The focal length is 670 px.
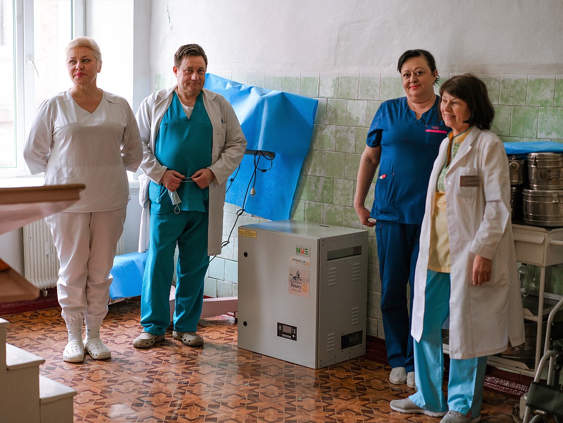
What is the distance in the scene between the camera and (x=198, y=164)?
389cm

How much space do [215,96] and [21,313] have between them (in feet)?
6.83

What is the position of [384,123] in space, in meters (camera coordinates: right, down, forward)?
(0.53, -0.45, 3.45)

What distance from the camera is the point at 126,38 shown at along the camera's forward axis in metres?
5.24

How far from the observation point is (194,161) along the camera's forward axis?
12.7 feet

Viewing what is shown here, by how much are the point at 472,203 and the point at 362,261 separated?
48.3 inches

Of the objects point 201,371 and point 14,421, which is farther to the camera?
point 201,371

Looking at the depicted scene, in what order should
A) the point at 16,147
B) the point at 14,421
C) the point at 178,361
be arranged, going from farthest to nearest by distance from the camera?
the point at 16,147, the point at 178,361, the point at 14,421

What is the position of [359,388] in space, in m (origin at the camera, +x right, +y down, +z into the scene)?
(0.40, 0.91, 3.48)

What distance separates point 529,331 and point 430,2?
180 cm

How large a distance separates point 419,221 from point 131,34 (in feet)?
9.72

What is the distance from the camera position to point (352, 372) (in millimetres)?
3708

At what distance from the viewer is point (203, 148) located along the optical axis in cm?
390

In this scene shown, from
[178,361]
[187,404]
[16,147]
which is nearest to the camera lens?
[187,404]

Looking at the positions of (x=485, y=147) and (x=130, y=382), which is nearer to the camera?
(x=485, y=147)

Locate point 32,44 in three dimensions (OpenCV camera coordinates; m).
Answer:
(-1.89, -1.27, 5.09)

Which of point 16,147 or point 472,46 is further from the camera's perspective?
point 16,147

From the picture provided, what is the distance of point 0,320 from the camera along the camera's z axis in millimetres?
2616

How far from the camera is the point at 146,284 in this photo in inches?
158

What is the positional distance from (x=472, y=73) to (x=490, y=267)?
48.8 inches

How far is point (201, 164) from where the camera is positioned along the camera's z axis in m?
3.90

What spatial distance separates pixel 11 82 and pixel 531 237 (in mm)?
3938

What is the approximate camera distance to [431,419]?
307cm
